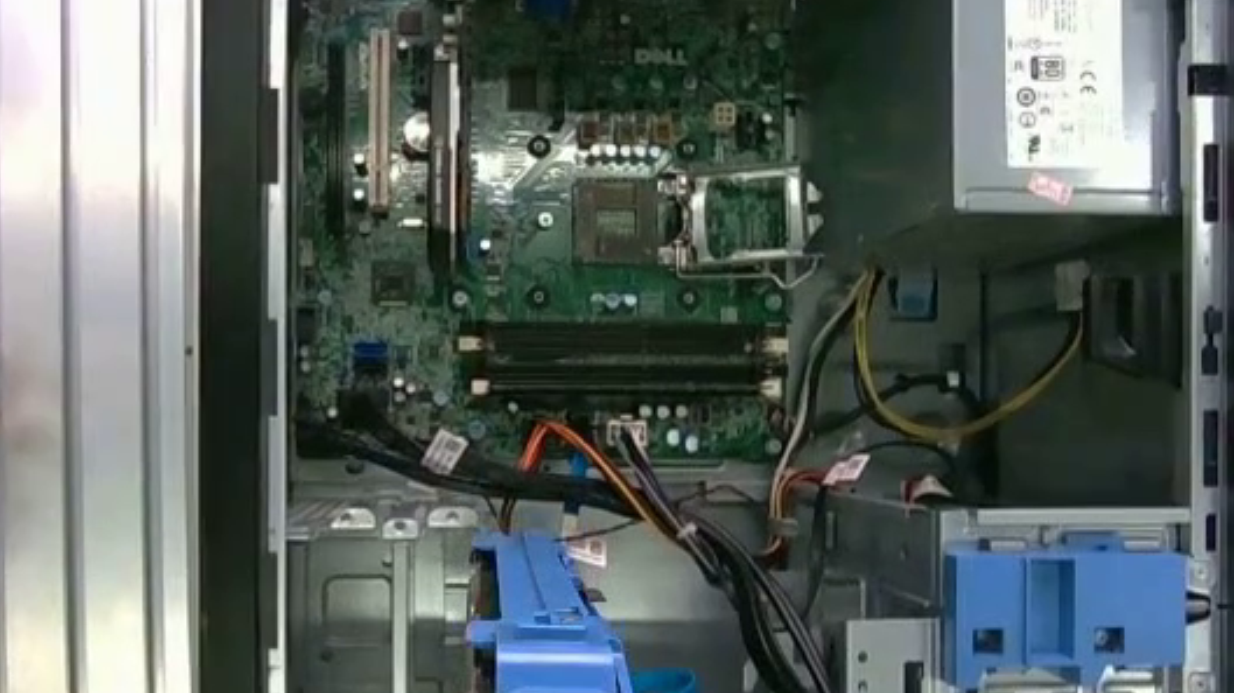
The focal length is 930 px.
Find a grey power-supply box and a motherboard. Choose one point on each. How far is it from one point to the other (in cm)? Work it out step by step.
Grey power-supply box: at (990, 54), depth ≈ 32.5 cm
Motherboard: at (549, 206), depth ≈ 45.9 cm
Offset in the image plane ≈ 14.9 cm
Depth offset = 45.9 - 32.5 = 13.4 cm
Total distance = √(offset in the image plane² + depth offset²) = √(14.9² + 13.4²) = 20.0 cm
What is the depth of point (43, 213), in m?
0.47
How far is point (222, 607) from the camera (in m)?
0.30
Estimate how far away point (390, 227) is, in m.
0.46
